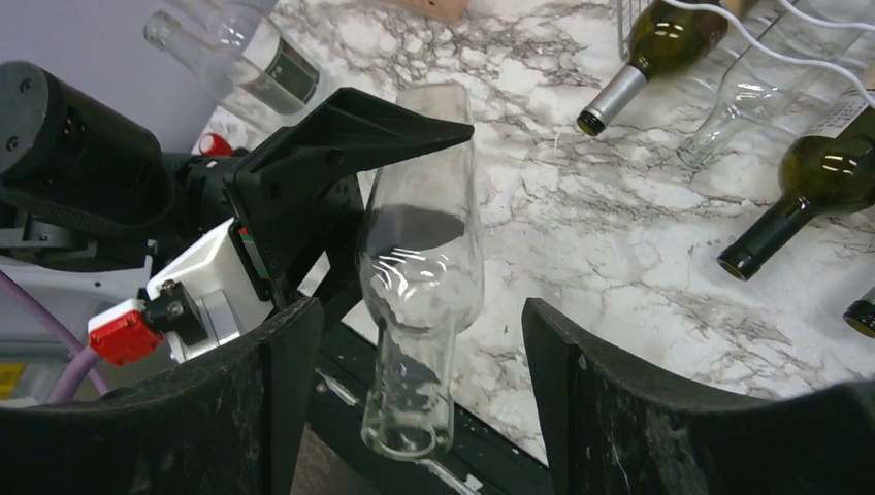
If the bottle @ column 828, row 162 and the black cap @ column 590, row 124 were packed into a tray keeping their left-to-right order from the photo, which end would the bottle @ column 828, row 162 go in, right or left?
right
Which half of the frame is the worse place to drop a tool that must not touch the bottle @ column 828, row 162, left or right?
right
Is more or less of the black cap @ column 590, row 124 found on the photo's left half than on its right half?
less
